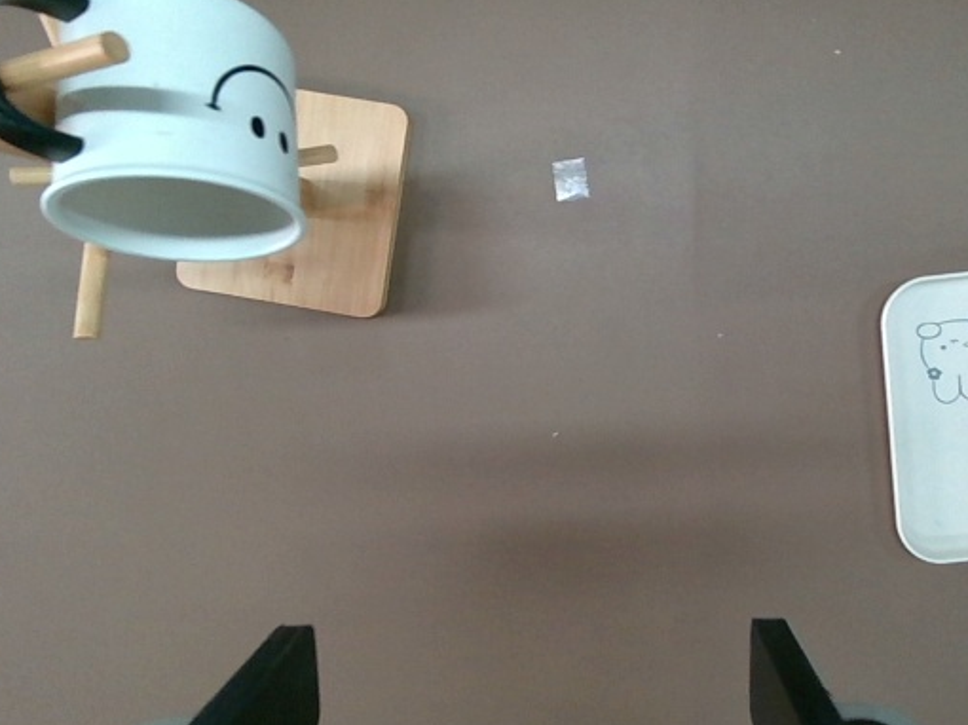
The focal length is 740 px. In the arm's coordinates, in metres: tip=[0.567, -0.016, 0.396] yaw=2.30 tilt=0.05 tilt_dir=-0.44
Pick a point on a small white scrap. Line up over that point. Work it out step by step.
Small white scrap: pixel (574, 181)
Going straight down, the gripper lands at: (596, 386)
Error right in the picture ≈ -0.014 m
Error up in the picture ≈ 0.154 m
Picture right, in the arm's axes = (cos(yaw), sin(yaw)) = (cos(2.30), sin(2.30)) = (-0.666, 0.746)
Picture up, in the arm's axes = (-sin(yaw), cos(yaw)) = (-0.746, -0.666)
Move = error right × picture right + error up × picture up = -0.014 × (-0.666, 0.746) + 0.154 × (-0.746, -0.666) = (-0.106, -0.113) m
Target = tip + move = (0.567, -0.016) + (-0.106, -0.113) = (0.461, -0.129) m
Length of the move = √((-0.106)² + (-0.113)²) = 0.155 m
Already lined up (within 0.02 m)? 0.155 ≥ 0.02, so no
